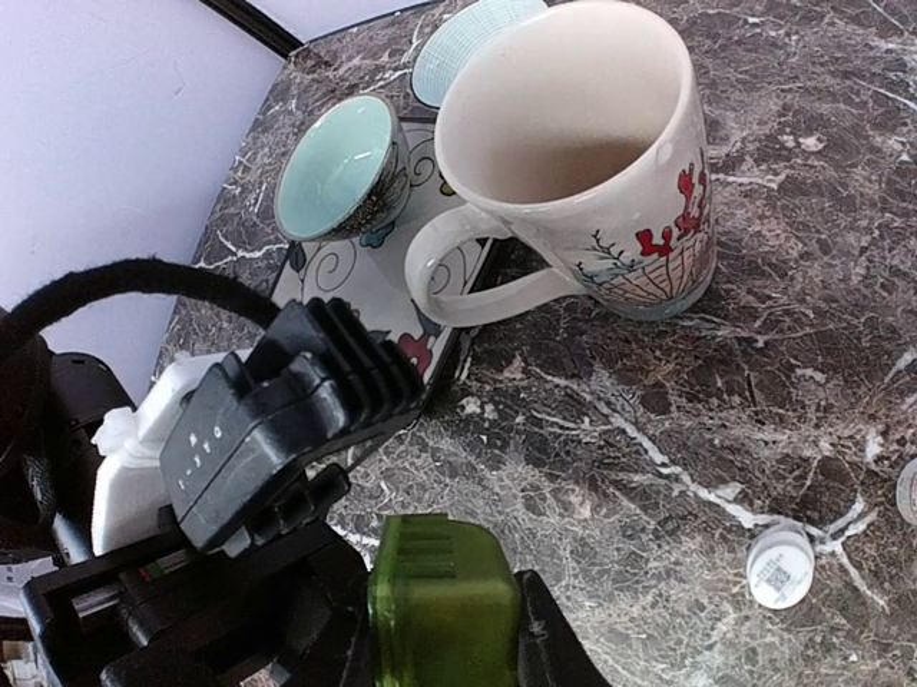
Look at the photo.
From the viewpoint of the camera, is the floral mug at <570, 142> to the right or left of the teal bowl at <341, 189>?
Right.

depth check: moving the floral mug to the teal bowl at <341, 189>, does it go closer to the camera or farther from it?
Farther.

